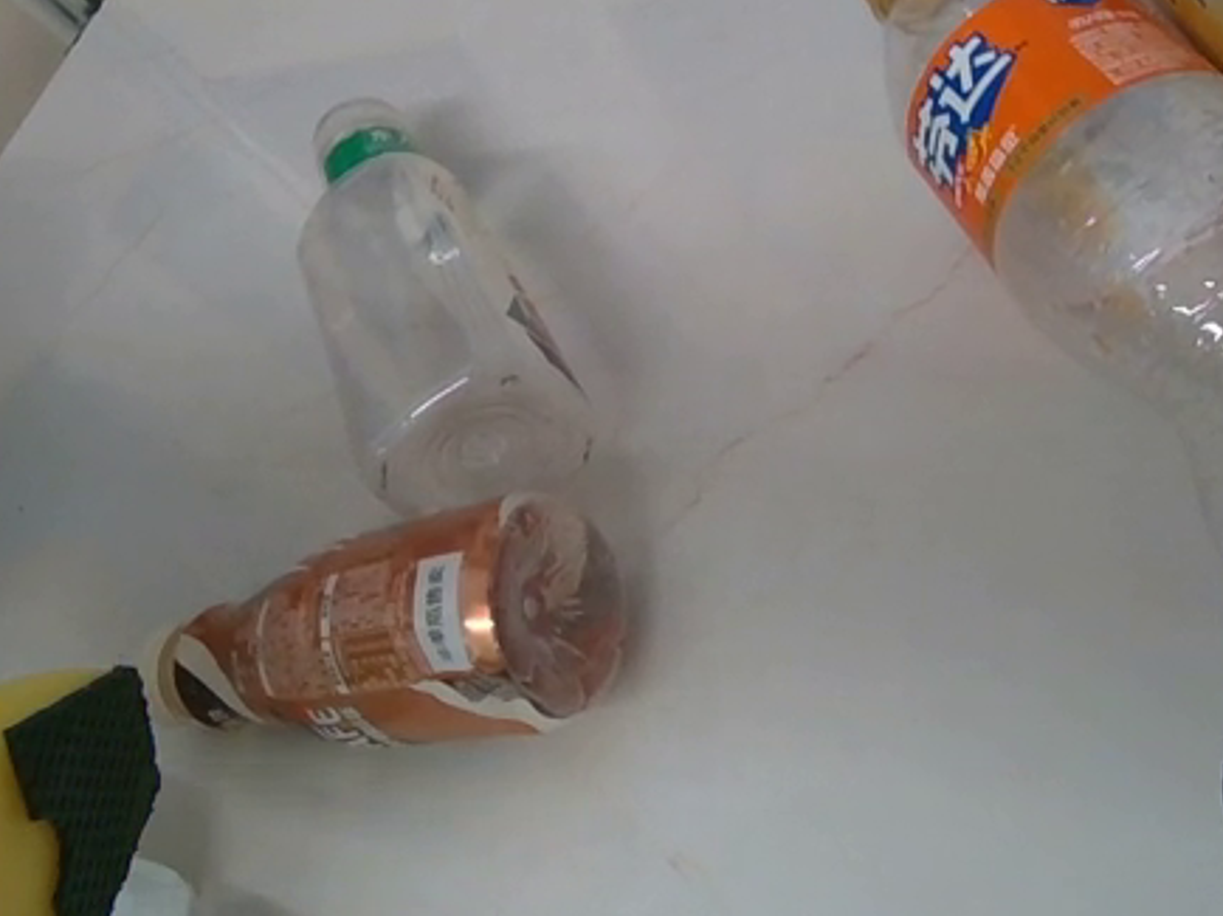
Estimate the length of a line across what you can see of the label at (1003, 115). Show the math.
Actual size ≈ 6.5 cm
Edge pixels: (927, 182), (1134, 3)
Size in pixels = √((1134 - 927)² + (182 - 3)²) = 274 px
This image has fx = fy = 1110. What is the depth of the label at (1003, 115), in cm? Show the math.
Distance from the camera = focal length × actual size / size in pixels = 1110 × 6.5 / 274 = 26.3 cm
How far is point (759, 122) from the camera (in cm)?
39.6
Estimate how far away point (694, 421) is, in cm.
33.6
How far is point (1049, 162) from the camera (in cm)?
24.8
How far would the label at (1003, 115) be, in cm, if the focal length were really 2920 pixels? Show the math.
Distance from the camera = focal length × actual size / size in pixels = 2920 × 6.5 / 274 = 69.3 cm
